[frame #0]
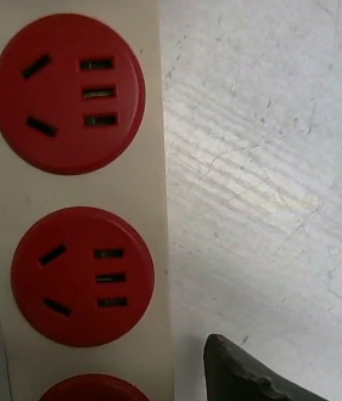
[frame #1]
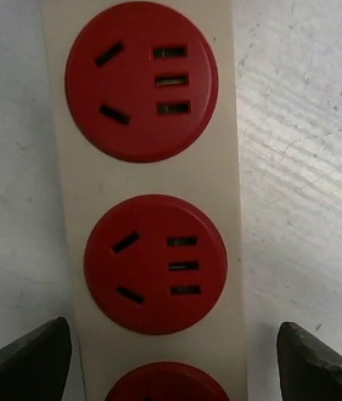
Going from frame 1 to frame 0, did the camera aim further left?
no

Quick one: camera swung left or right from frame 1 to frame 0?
right

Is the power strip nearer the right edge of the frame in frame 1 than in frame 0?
yes

